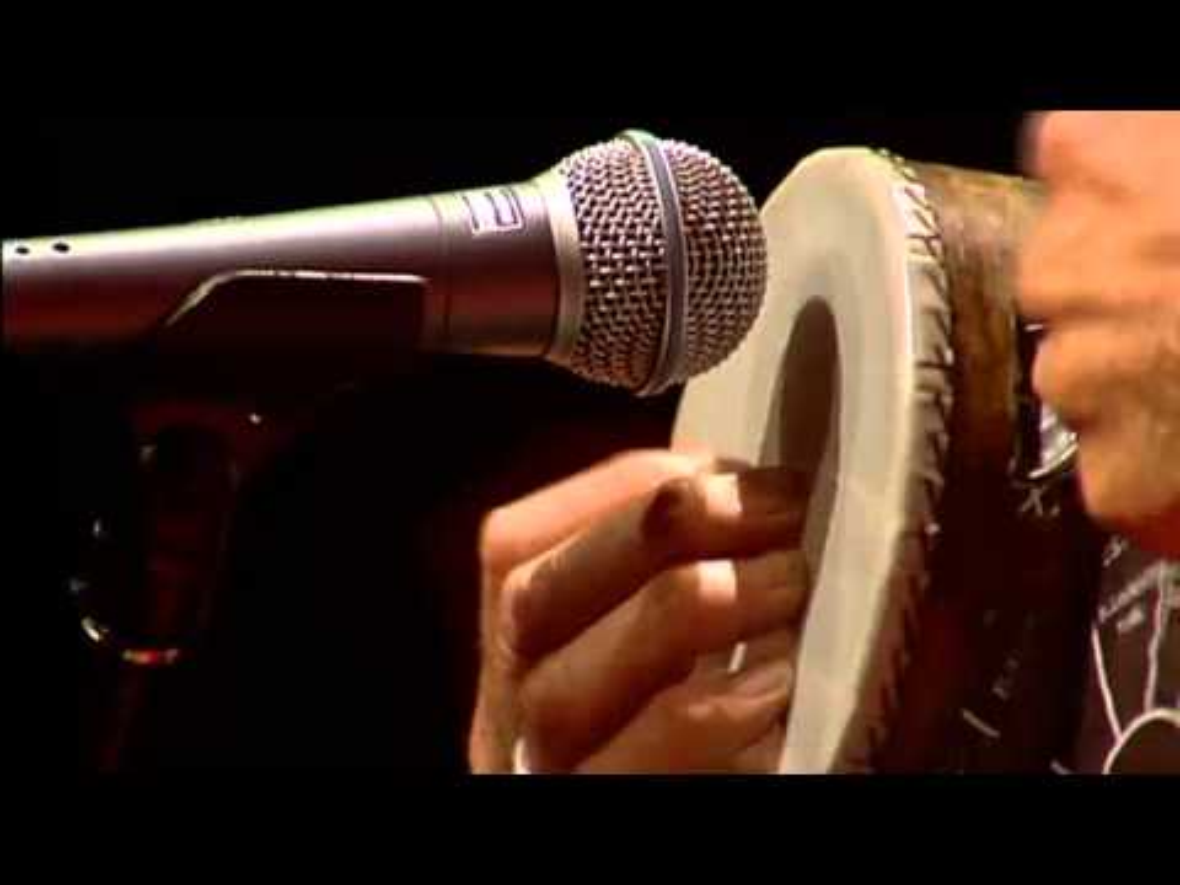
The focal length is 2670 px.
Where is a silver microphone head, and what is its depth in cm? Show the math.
Location: (657, 264)
Endpoints: (650, 394), (664, 141)
Size in the image = √((664 − 650)² + (394 − 141)²) = 253 px
Real size ≈ 5.1 cm
Depth = focal length × real size / size in the image = 2670 × 5.1 / 253 = 53.8 cm
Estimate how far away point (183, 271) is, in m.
0.493
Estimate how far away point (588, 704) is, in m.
0.604
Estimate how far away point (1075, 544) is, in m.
0.564
